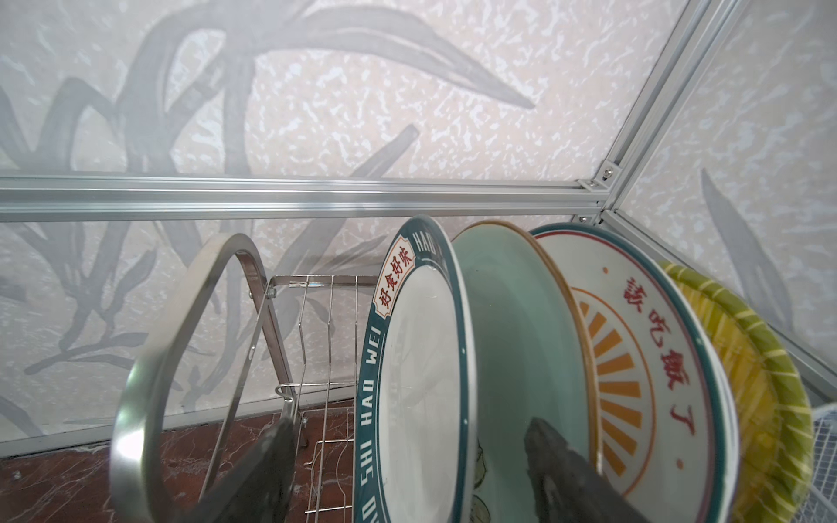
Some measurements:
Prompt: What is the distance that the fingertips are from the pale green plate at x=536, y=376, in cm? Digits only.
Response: 7.1

